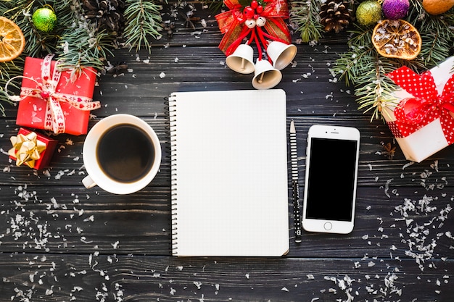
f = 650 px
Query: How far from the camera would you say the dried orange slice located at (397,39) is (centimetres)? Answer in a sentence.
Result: In this image, the depth of the dried orange slice located at (397,39) is roughly 80.4 centimetres.
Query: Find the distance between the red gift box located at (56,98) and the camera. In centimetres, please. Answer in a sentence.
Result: Looking through the camera, the red gift box located at (56,98) is about 82.3 centimetres away.
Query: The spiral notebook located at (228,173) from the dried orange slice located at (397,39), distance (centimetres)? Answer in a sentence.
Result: From the spiral notebook located at (228,173) to the dried orange slice located at (397,39) it is 26.9 centimetres.
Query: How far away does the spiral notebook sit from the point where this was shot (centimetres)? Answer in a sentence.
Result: Seen from the camera, the spiral notebook lies at a depth of 83.4 centimetres.
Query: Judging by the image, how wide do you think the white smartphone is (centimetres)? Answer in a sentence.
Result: The real-world width of the white smartphone is close to 6.5 centimetres.
